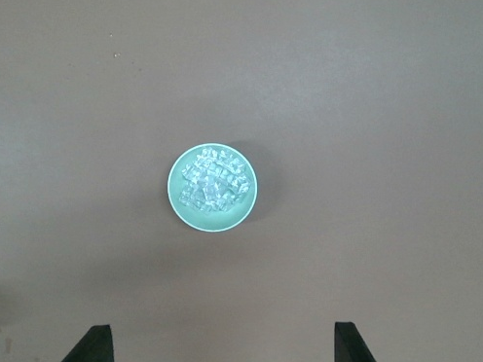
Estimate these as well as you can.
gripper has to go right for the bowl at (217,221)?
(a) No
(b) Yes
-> a
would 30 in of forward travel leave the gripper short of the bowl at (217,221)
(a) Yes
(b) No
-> b
